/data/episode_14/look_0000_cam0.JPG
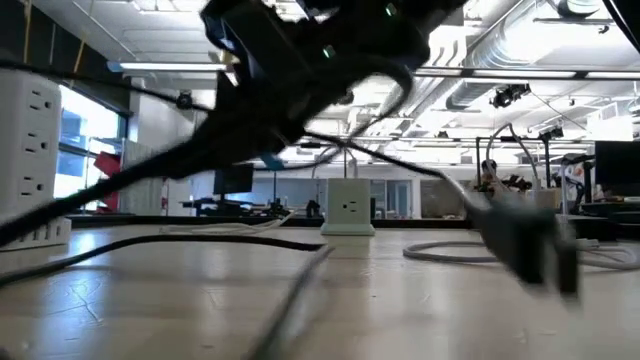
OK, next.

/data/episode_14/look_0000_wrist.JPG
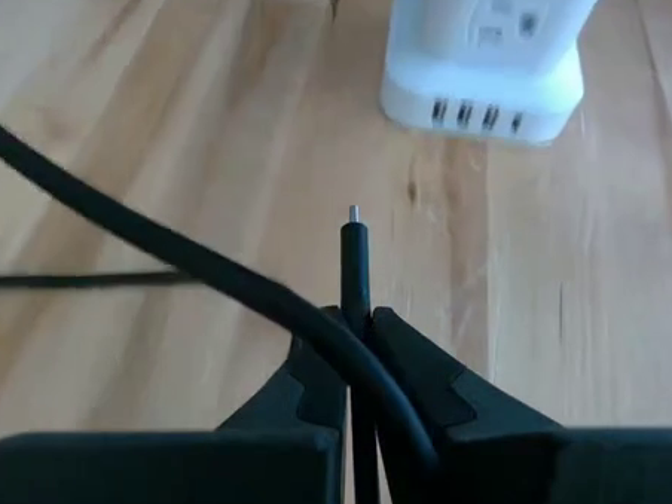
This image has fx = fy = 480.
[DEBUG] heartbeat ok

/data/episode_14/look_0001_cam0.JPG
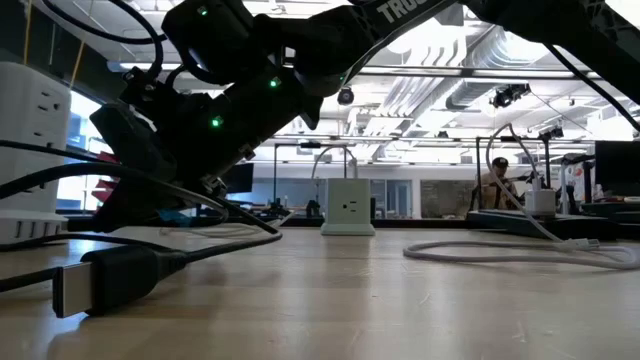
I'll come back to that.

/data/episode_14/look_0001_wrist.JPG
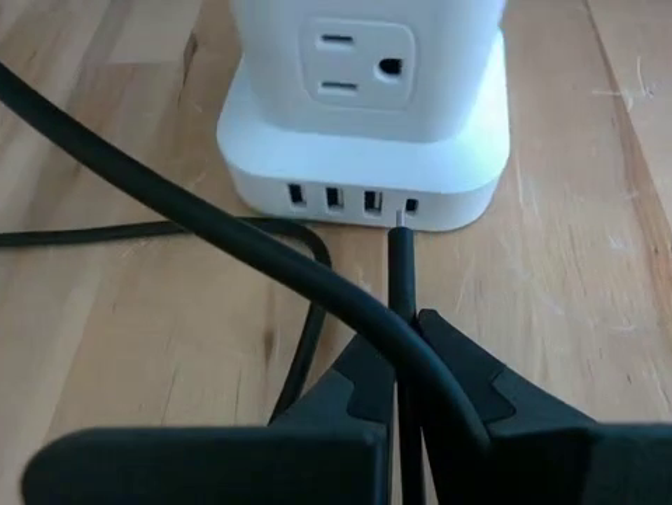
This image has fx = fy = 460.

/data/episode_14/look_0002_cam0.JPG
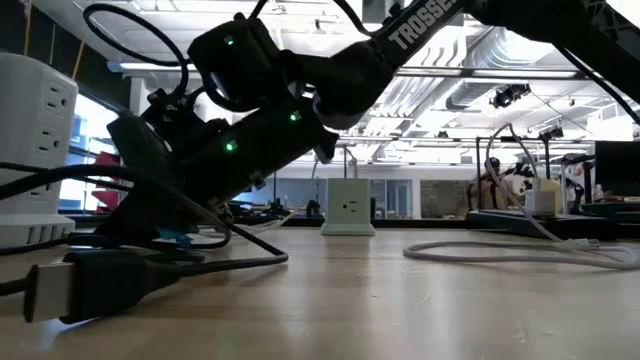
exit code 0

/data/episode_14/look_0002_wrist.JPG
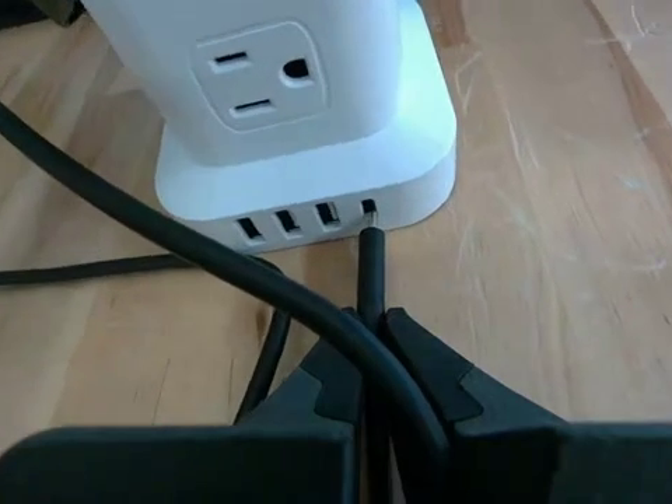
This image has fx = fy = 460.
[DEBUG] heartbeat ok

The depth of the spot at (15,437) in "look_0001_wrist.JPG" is 4.8 inches.
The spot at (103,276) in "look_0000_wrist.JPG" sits 6.9 inches from the camera.
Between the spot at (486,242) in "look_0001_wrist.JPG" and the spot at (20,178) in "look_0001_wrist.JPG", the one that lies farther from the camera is the spot at (20,178) in "look_0001_wrist.JPG".
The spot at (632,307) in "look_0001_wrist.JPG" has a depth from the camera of 4.7 inches.
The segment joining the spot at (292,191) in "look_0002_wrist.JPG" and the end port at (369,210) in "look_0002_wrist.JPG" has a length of 0.8 inches.
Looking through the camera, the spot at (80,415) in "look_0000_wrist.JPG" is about 5.9 inches away.
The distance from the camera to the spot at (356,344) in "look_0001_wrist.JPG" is 3.3 inches.
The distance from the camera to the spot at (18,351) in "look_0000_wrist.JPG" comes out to 6.3 inches.
